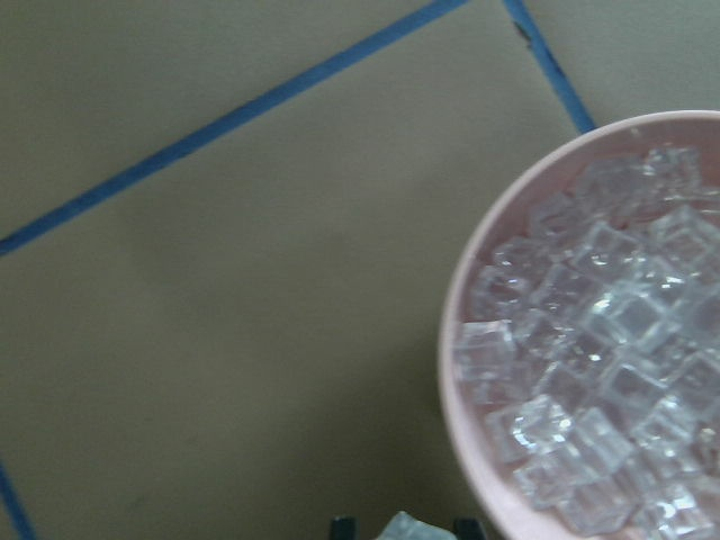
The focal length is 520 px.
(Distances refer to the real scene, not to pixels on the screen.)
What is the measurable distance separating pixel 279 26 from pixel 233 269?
0.489 ft

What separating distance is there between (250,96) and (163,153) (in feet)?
0.205

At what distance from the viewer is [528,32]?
1.003 feet

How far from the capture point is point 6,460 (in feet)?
1.017

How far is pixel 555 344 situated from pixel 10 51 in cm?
36.1

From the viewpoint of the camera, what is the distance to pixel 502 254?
0.837 feet

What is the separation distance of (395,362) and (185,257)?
13.9 cm

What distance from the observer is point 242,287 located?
12.09 inches

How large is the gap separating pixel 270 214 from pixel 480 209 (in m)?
0.123

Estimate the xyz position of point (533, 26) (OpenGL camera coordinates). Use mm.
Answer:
(101, 142, -306)

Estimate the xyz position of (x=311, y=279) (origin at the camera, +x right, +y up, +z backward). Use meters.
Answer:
(-0.030, -0.007, -0.305)

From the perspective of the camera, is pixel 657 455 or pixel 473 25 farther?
pixel 473 25

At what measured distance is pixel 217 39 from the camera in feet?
1.032

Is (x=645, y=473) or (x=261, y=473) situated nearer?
(x=645, y=473)

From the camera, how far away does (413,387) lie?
11.78 inches

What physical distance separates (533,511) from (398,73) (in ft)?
0.800

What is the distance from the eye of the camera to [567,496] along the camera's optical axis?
23.9 centimetres

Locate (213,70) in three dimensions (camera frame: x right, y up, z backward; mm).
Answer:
(-89, 120, -314)

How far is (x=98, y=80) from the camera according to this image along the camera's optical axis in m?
0.317

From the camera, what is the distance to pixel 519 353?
0.804 feet

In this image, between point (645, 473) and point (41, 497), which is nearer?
point (645, 473)
